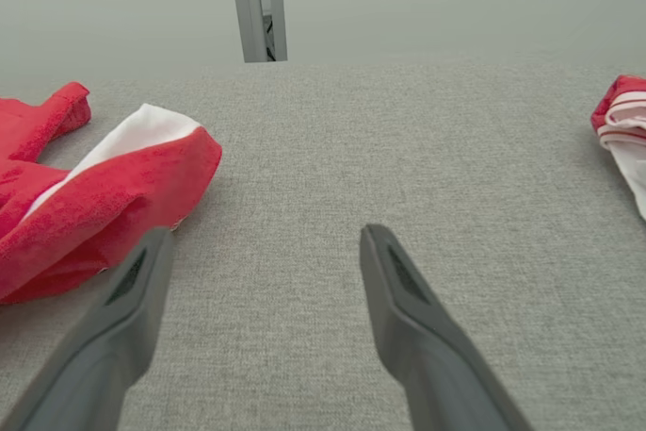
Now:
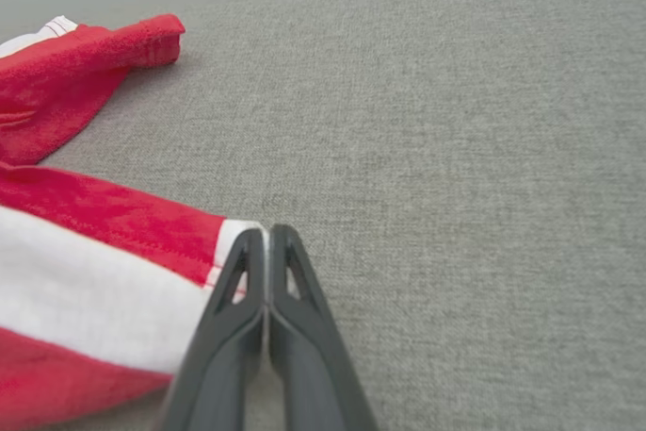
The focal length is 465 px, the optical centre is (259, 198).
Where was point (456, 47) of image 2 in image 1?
[266, 126]
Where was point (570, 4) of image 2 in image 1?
[342, 101]
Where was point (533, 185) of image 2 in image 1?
[286, 207]
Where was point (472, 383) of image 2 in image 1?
[228, 309]
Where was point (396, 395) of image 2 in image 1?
[186, 318]
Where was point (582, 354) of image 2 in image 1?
[288, 290]
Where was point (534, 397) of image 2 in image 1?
[259, 312]
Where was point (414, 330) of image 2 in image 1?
[202, 285]
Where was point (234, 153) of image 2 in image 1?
hidden
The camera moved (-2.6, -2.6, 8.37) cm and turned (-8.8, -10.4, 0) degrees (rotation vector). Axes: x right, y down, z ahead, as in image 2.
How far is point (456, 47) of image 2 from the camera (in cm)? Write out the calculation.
Same point in image 1: (266, 126)
Lens distortion: small
Corrected for the turn = (266, 126) rotated by (8.8, 10.4, 0) degrees = (354, 48)
Disparity in x = 354 − 456 = -102 px
Pixels from centre = 354 − 259 = 95 px
Depth = (focal length × move right − pixels from centre × move ahead) / disparity = (465 × (-2.6) − 95 × 8.37) / (-102) = (-1209 − 795.15) / (-102) = -2004.15 / (-102) = 19.6 cm
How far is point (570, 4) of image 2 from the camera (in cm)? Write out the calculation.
Same point in image 1: (342, 101)
Lens distortion: small
Corrected for the turn = (342, 101) rotated by (8.8, 10.4, 0) degrees = (440, 16)
Disparity in x = 440 − 570 = -130 px
Pixels from centre = 440 − 259 = 181 px
Depth = (focal length × move right − pixels from centre × move ahead) / disparity = (465 × (-2.6) − 181 × 8.37) / (-130) = (-1209 − 1514.97) / (-130) = -2723.97 / (-130) = 21.0 cm
